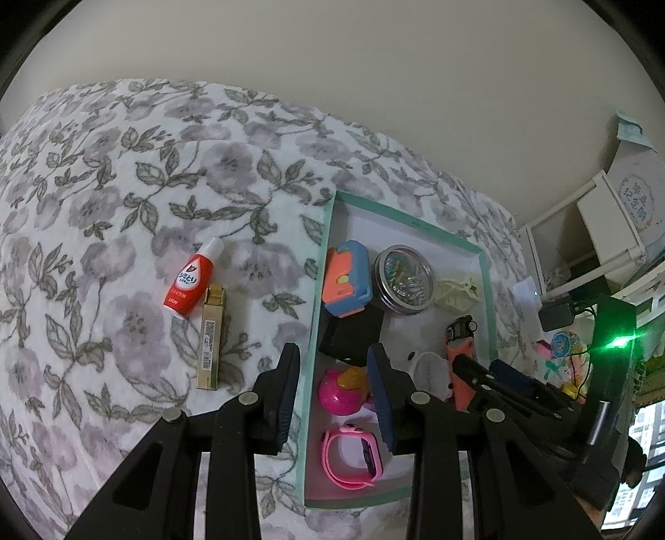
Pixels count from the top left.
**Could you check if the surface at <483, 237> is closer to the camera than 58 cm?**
yes

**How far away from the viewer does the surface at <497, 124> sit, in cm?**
31.8 cm

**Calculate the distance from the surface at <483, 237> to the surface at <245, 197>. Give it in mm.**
378 mm

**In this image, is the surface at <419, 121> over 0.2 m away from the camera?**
yes

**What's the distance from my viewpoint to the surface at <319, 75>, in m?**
0.304 m

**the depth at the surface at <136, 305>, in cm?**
17.1 cm

